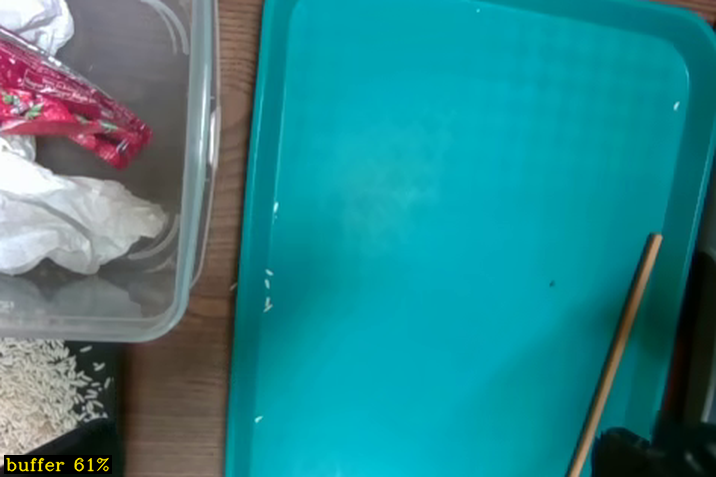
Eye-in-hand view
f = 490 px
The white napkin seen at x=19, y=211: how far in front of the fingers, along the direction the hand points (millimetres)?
162
